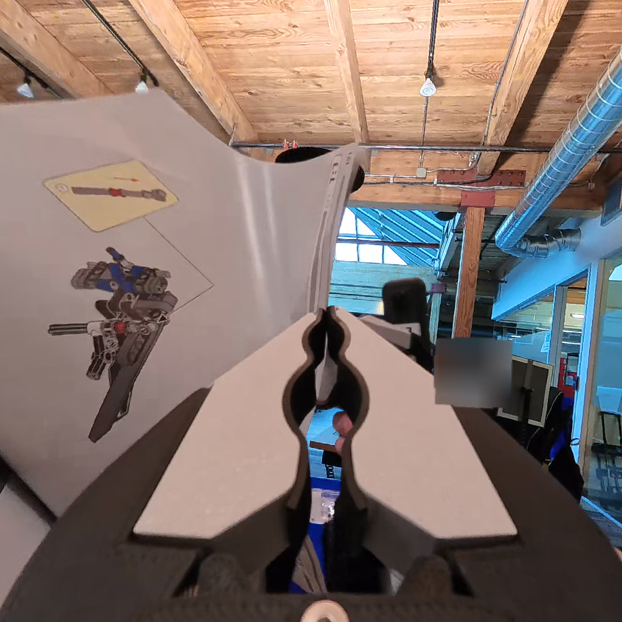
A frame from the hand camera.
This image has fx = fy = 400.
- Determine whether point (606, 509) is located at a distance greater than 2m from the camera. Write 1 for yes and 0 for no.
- 1
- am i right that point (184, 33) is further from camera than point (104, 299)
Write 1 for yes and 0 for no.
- 1
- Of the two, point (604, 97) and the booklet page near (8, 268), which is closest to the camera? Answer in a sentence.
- The booklet page near (8, 268) is closest.
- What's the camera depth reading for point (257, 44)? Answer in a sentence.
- The depth is 3.42m.
